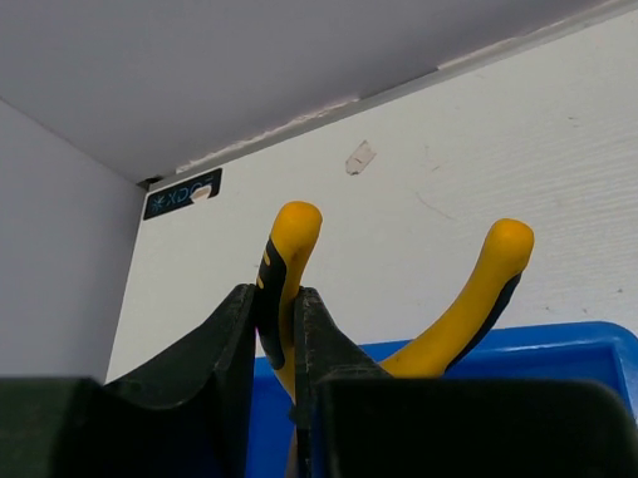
As for the yellow-and-black pliers near (294, 240) and the blue bin near (587, 353), the farther away is the blue bin.
The camera's distance to the point at (123, 339) is greater than its distance to the point at (518, 87) by 10.7 cm.
The depth of the point at (286, 230) is 12.2 cm.
As far as I can tell, the point at (5, 42) is 40.3 cm from the camera.
The distance between the camera and the point at (514, 49) comes out to 37.8 cm.
Looking through the camera, the point at (377, 225) is about 36.9 cm away.
The point at (339, 294) lies at roughly 35.9 cm from the camera.
